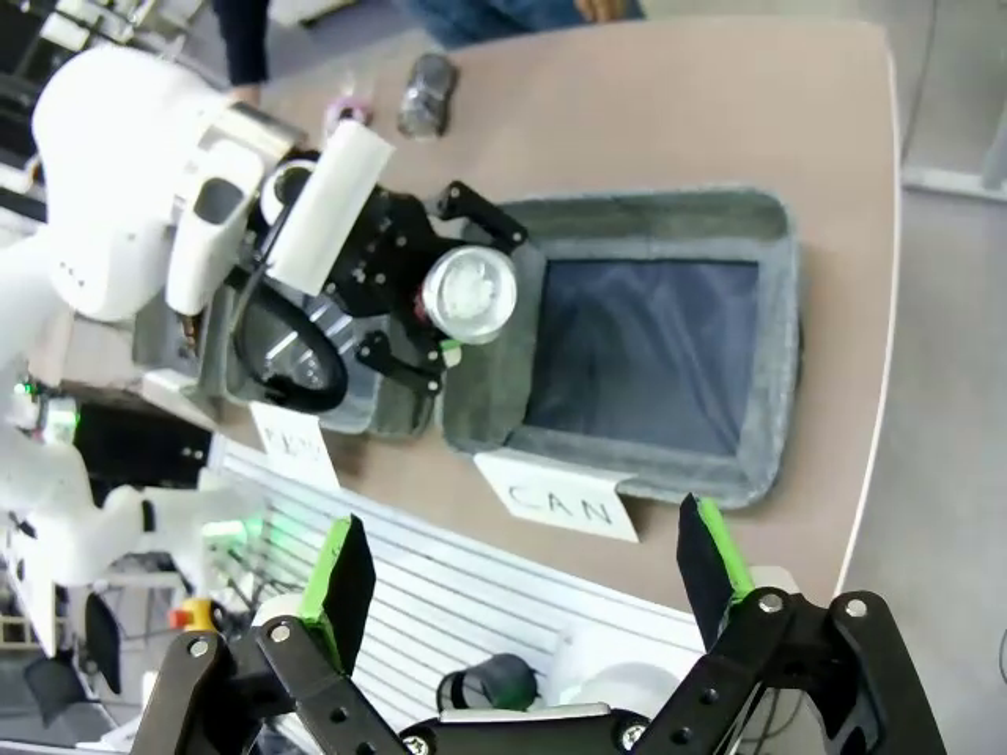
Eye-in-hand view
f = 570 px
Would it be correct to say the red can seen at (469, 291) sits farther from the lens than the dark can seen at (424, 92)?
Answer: no
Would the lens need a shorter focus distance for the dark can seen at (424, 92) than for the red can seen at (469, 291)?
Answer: no
